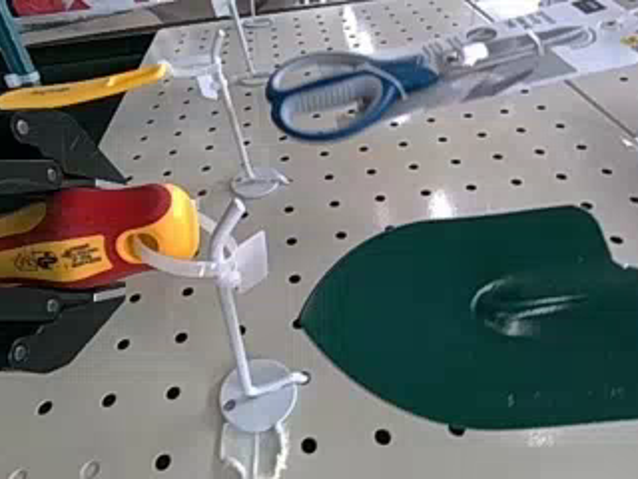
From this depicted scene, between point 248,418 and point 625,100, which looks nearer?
point 248,418

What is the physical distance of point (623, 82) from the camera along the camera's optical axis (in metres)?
0.368

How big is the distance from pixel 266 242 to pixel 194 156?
11.8cm

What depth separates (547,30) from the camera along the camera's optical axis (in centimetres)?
23.8

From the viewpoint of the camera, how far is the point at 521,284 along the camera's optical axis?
0.121 m

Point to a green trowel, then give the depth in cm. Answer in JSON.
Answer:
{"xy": [509, 320], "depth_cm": 11.6}

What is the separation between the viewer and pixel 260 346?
20.4 cm

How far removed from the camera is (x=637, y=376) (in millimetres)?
112

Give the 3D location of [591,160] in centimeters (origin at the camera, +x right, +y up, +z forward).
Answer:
(18.0, 5.2, 29.3)

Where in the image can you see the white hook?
[234, 320]

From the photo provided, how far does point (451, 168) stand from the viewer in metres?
0.295

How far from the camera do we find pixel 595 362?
0.373 feet

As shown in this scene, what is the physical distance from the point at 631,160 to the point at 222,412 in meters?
0.296

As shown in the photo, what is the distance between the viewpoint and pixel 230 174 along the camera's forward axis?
0.307 meters

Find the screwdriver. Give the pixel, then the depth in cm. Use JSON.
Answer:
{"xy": [84, 238], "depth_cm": 11.6}

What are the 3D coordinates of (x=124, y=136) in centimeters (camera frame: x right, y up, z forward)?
(-16.5, 8.7, 35.9)

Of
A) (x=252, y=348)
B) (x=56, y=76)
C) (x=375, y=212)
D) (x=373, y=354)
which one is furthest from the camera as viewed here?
(x=56, y=76)

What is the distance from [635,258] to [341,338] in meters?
0.201

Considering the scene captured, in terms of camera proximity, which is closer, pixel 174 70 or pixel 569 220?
pixel 569 220

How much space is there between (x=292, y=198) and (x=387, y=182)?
64 mm
